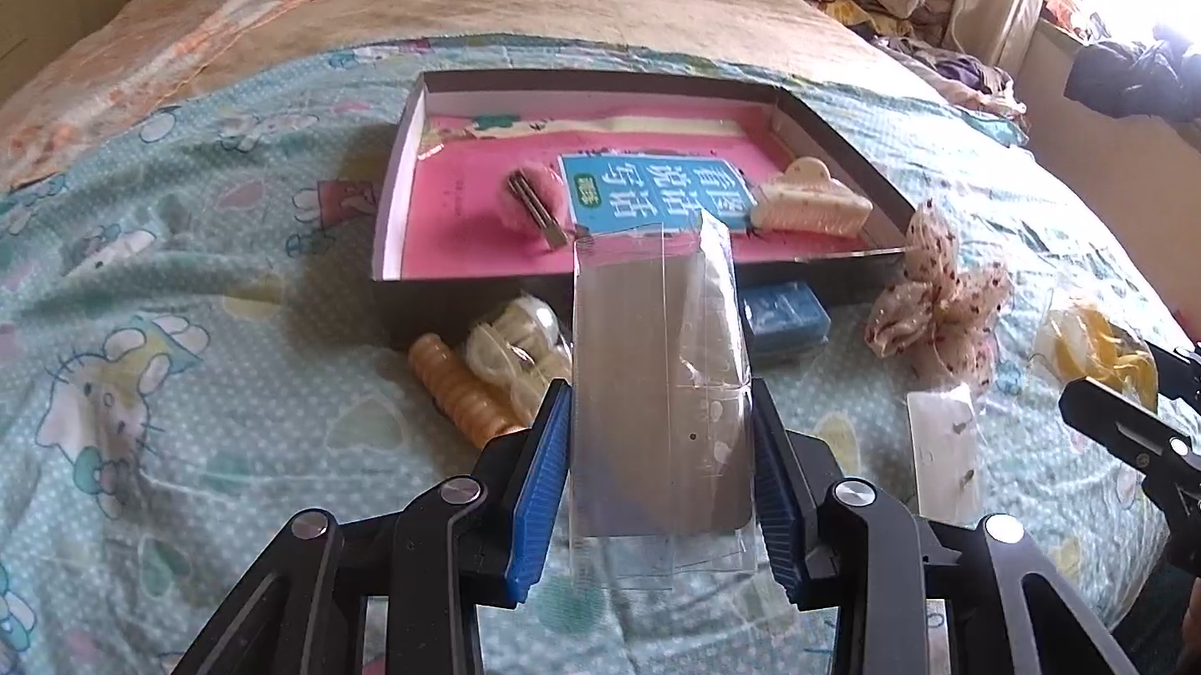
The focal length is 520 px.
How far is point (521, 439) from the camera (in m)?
0.096
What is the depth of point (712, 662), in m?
0.132
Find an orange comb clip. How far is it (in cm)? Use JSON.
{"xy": [460, 392], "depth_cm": 17.6}
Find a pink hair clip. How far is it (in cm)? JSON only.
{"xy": [535, 204], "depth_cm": 25.2}
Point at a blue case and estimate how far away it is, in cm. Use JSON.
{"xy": [781, 317], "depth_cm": 22.1}
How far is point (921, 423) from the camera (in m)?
0.201
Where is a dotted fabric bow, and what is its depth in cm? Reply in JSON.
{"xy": [940, 308], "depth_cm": 24.8}
